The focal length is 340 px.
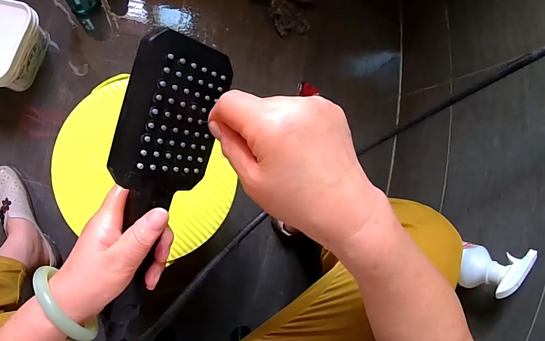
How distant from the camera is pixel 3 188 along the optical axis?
0.530m

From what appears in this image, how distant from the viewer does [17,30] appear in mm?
448

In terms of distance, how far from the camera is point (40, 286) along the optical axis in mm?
203

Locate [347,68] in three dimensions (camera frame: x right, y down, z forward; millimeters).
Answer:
(204, -251, 831)

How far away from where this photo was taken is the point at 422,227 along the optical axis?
0.339 m

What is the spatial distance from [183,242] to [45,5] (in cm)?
65.1

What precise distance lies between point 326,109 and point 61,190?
0.365 m

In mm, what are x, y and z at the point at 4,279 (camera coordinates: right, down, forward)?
(-359, 169, 348)

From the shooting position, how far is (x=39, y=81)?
585mm

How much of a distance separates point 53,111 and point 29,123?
62 millimetres

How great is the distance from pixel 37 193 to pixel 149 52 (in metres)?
0.588

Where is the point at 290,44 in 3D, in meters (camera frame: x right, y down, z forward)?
(0.053, -0.289, 0.758)

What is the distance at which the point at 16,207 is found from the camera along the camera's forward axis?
523 mm

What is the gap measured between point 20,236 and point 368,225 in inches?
22.80

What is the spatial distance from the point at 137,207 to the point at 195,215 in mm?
203

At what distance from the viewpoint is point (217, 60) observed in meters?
0.255

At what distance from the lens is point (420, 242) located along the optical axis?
12.75 inches

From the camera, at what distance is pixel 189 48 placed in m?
0.227
